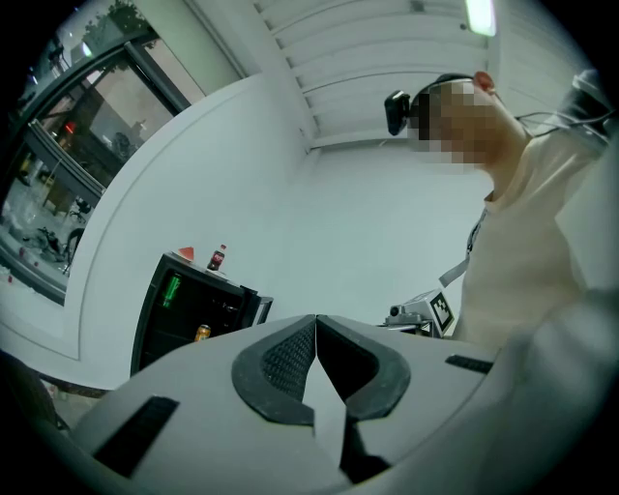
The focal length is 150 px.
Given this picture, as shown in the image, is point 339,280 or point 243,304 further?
point 339,280

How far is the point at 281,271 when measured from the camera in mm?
1015

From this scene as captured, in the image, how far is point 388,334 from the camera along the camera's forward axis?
72 mm

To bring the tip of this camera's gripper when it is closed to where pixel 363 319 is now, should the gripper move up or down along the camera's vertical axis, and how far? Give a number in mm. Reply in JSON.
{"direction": "down", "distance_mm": 338}

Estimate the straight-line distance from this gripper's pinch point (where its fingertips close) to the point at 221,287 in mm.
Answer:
531

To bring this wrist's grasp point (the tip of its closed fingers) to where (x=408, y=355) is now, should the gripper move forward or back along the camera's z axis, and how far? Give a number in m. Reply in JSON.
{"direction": "back", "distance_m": 0.060}

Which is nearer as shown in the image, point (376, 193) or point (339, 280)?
point (339, 280)

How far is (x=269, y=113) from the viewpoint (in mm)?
1004

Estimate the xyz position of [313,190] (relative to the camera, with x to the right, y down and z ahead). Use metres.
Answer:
(0.021, -0.508, 1.306)

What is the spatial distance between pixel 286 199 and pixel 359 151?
97.2 cm

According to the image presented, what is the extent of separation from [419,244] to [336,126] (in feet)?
5.22

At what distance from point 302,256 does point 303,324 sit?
92.3cm

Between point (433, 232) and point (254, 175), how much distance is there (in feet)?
4.33

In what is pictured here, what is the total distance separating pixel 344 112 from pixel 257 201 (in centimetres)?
138.3

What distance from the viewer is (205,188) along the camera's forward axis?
2.385 feet

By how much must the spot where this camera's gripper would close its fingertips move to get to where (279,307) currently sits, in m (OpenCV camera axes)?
(-0.218, 0.349, 0.779)

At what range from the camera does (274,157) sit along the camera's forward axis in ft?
3.80

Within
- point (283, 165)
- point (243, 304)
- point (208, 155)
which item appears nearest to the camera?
point (243, 304)

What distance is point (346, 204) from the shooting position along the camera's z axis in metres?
1.10

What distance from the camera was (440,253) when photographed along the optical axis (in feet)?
2.29

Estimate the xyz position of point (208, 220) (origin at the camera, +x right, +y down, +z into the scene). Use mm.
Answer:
(-628, -151, 779)

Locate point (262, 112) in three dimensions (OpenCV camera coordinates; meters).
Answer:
(-0.413, -1.125, 0.946)

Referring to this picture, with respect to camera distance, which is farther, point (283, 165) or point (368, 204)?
point (283, 165)

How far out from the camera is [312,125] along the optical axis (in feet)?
4.71

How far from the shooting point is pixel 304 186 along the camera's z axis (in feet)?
4.50

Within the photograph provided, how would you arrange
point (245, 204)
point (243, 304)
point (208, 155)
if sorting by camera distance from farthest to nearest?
point (245, 204)
point (208, 155)
point (243, 304)

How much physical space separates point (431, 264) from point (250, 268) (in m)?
1.23
